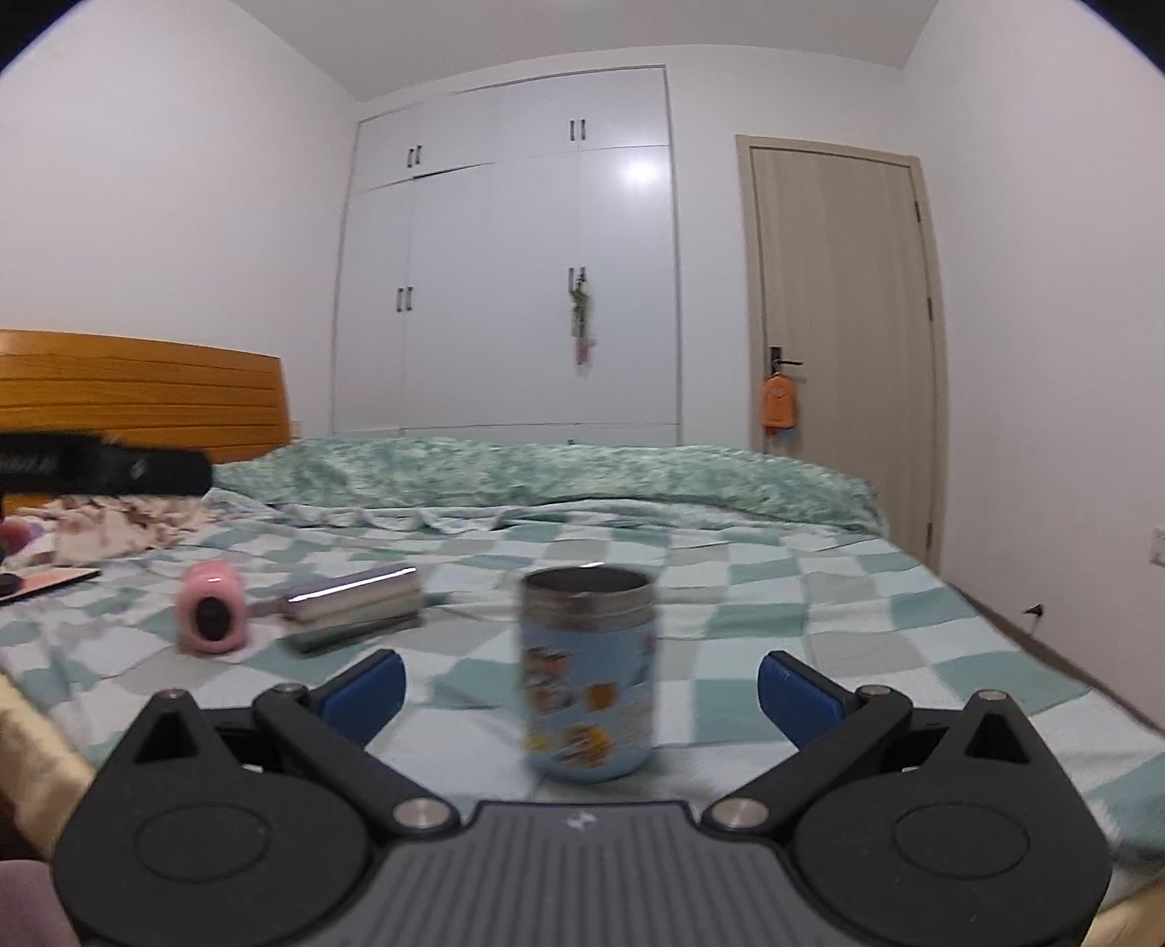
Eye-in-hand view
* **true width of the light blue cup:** 7.2 centimeters
